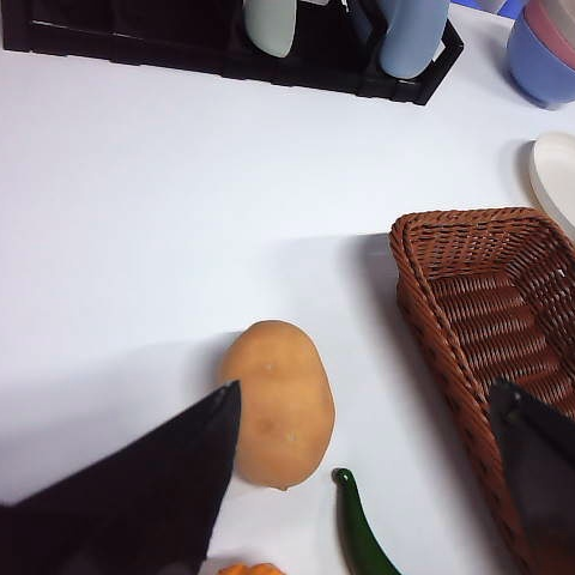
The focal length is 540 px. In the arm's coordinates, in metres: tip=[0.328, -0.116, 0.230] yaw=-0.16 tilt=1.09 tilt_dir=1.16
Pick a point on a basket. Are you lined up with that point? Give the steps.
Basket: pixel (498, 296)
Where the gripper would land if lowered vertically: (191, 570)
Error right in the image ~ 0.217 m
Error up in the image ~ 0.232 m
Image right, in the arm's axes = (cos(yaw), sin(yaw)) = (cos(-0.16), sin(-0.16)) = (0.987, -0.159)
Image up, in the arm's axes = (-sin(yaw), cos(yaw)) = (0.159, 0.987)
Move = error right * image right + error up * image up = 0.217 * (0.987, -0.159) + 0.232 * (0.159, 0.987) = (0.251, 0.194) m
New position = tip + move = (0.328, -0.116) + (0.251, 0.194) = (0.579, 0.078) m
Distance to move = sqrt(0.251**2 + 0.194**2) = 0.317 m
Lined up (within 0.02 m)? 0.317 >= 0.02, so no
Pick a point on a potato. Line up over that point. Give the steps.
Potato: pixel (289, 410)
Where the gripper would land if lowered vertically: (191, 570)
Error right in the image ~ 0.022 m
Error up in the image ~ 0.062 m
Image right, in the arm's axes = (cos(yaw), sin(yaw)) = (cos(-0.16), sin(-0.16)) = (0.987, -0.159)
Image up, in the arm's axes = (-sin(yaw), cos(yaw)) = (0.159, 0.987)
Move = error right * image right + error up * image up = 0.022 * (0.987, -0.159) + 0.062 * (0.159, 0.987) = (0.032, 0.058) m
New position = tip + move = (0.328, -0.116) + (0.032, 0.058) = (0.360, -0.058) m
Distance to move = sqrt(0.032**2 + 0.058**2) = 0.066 m
Already lined up (within 0.02 m)? 0.066 >= 0.02, so no
